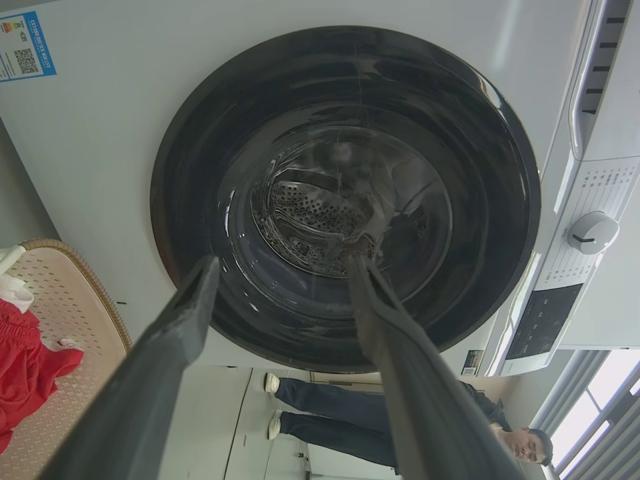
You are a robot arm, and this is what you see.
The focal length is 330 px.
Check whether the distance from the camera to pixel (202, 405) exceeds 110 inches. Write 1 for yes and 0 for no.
0

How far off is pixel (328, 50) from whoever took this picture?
13 inches.

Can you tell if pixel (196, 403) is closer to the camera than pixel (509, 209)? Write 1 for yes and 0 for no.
0

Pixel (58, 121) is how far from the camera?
15 inches.

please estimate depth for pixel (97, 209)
17 inches.

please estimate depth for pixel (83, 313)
17 inches.

